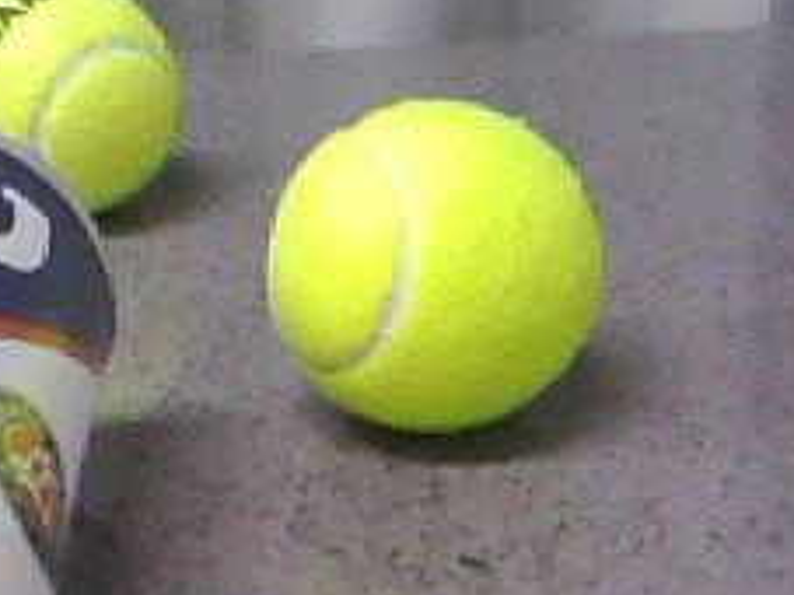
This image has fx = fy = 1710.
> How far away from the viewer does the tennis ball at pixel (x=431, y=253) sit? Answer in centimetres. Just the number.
31.0
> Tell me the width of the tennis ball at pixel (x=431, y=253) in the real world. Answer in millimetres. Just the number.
64
